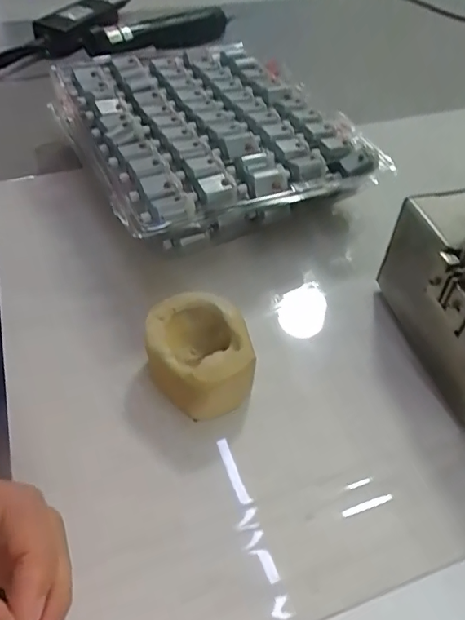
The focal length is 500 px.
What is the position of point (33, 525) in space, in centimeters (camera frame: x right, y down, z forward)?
(-7.4, 8.0, 18.4)

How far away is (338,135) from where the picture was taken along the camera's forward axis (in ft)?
1.320

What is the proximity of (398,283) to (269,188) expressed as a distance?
11.1cm

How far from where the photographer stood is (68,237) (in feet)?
1.395

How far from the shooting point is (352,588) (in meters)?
0.232

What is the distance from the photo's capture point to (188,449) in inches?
10.85

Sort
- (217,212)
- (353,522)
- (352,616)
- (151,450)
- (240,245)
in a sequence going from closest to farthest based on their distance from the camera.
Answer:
(352,616) < (353,522) < (151,450) < (217,212) < (240,245)

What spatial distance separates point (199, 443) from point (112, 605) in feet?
0.285

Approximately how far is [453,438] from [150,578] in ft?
0.601

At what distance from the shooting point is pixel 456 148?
58.4 cm

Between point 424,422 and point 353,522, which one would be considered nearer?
point 353,522

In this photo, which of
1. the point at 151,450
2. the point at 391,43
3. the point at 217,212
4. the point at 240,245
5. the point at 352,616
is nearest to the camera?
the point at 352,616

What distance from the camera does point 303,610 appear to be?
0.225 m

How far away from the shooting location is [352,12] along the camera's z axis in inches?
38.02

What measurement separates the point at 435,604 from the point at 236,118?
0.362 m

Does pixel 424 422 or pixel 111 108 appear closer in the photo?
pixel 424 422

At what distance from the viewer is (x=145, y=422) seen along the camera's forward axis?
29.0 centimetres

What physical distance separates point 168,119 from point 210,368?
225 millimetres

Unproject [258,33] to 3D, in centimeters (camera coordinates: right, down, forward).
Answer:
(4.5, -48.0, 85.9)

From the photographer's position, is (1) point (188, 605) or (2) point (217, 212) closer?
(1) point (188, 605)

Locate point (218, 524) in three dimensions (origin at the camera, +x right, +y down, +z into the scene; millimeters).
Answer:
(-7, 107, 247)

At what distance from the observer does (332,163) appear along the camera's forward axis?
0.380 m

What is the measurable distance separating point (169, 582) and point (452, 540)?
0.142m
